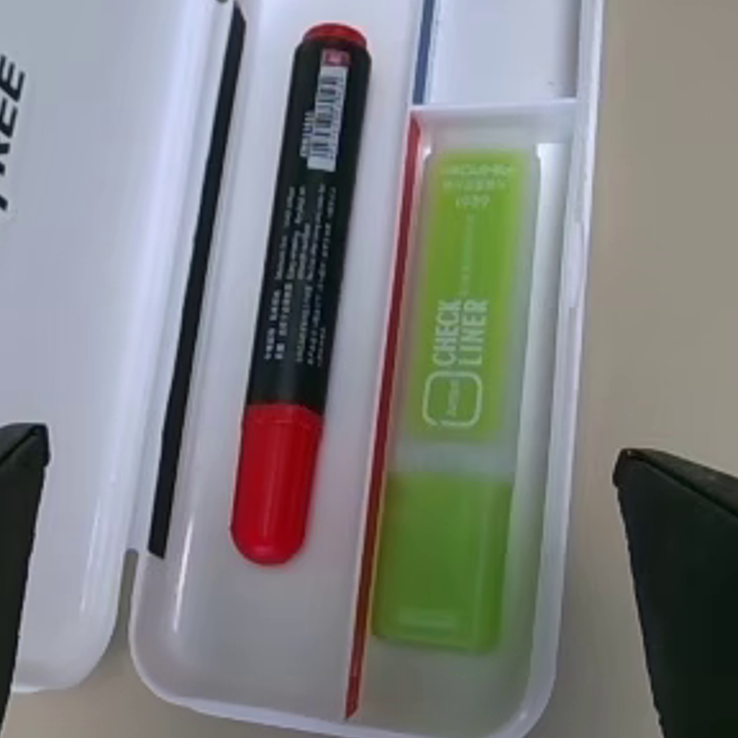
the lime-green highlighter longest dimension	11 centimetres
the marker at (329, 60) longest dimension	13 centimetres
